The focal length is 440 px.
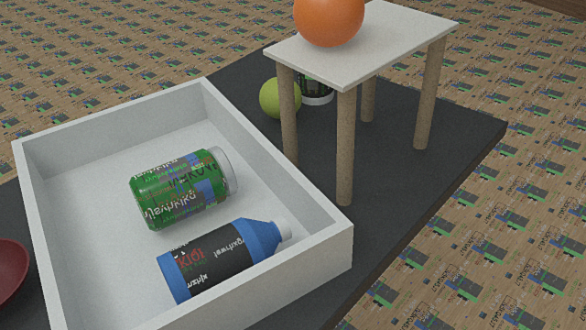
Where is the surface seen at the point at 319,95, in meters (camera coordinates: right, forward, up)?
(0.045, 0.771, 0.120)

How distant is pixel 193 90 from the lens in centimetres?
72.2

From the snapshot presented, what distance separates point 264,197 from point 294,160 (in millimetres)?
75

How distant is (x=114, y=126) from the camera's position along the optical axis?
681mm

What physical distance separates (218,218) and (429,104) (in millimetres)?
331

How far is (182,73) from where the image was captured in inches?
101.40

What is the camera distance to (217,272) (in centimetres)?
45.3

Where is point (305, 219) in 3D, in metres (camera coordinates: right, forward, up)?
(0.015, 0.547, -0.068)

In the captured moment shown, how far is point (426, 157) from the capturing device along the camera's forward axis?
2.163 feet

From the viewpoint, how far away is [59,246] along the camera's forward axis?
1.770ft

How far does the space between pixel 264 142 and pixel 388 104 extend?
0.286 meters

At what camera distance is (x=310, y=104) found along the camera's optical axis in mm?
783

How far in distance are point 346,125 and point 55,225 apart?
1.334 ft

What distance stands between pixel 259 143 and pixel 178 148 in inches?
7.30

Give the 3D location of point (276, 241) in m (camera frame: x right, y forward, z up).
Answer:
(-0.018, 0.499, -0.087)

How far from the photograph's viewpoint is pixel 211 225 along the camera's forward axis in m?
0.573

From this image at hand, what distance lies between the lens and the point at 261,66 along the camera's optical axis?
35.66 inches
